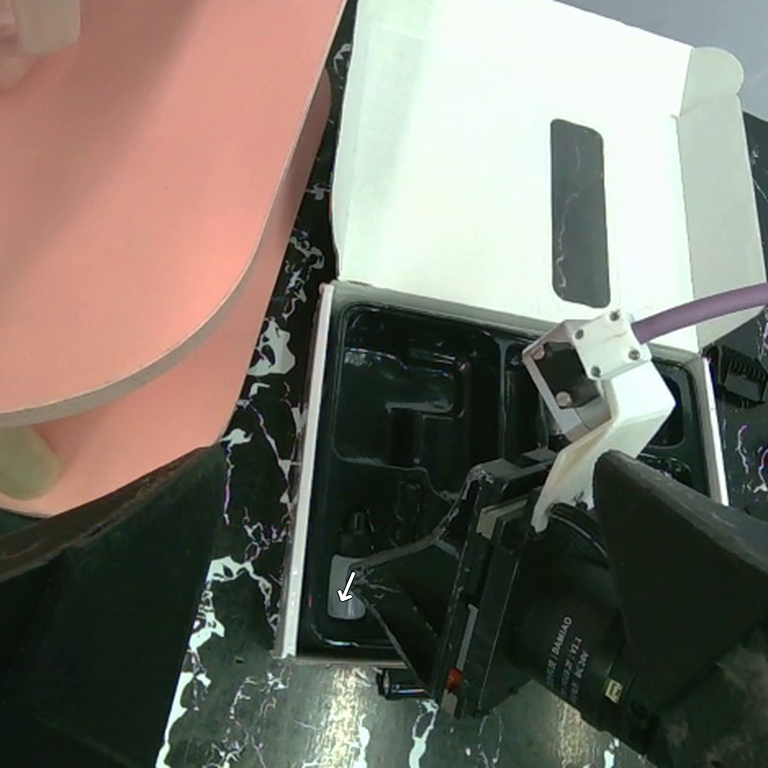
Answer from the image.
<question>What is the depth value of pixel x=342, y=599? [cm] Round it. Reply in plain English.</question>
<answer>The camera is 32 centimeters from pixel x=342, y=599.</answer>
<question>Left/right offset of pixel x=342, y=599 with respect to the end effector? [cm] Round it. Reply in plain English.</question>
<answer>Probably 4 centimeters to the left.</answer>
